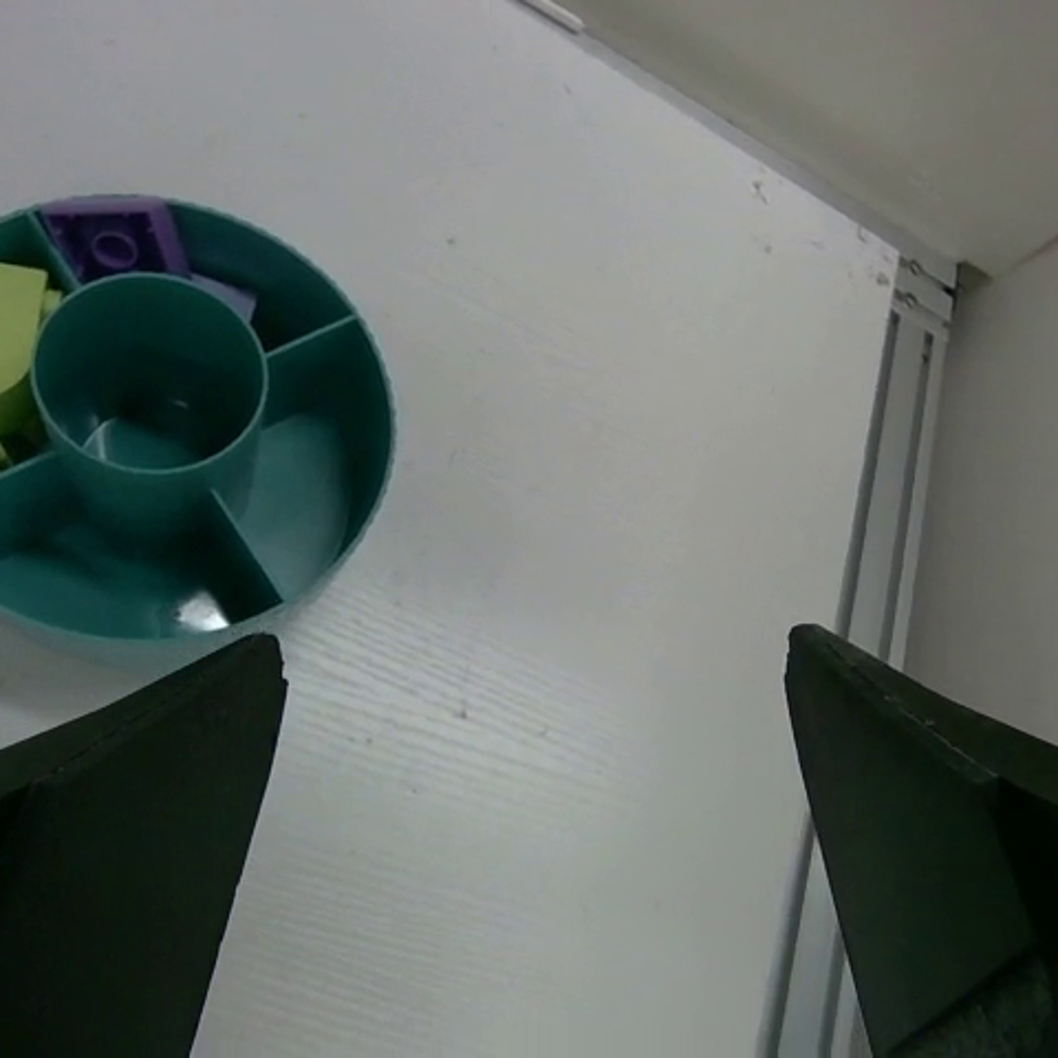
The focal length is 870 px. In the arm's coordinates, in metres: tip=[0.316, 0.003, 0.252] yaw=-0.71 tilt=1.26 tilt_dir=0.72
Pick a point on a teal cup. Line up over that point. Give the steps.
Teal cup: pixel (150, 369)
Going straight down, the gripper lands at: (331, 774)
Error right in the image: about -0.083 m
Error up in the image: about 0.125 m
Image right, in the arm's axes = (cos(yaw), sin(yaw)) = (cos(-0.71), sin(-0.71)) = (0.758, -0.652)
Image up, in the arm's axes = (-sin(yaw), cos(yaw)) = (0.652, 0.758)
Move = error right * image right + error up * image up = -0.083 * (0.758, -0.652) + 0.125 * (0.652, 0.758) = (0.019, 0.149) m
Goal = tip + move = (0.316, 0.003) + (0.019, 0.149) = (0.335, 0.152) m
Distance to move = sqrt(0.019^2 + 0.149^2) = 0.150 m
Lined up before the move (within 0.02 m)? 0.150 >= 0.02, so no
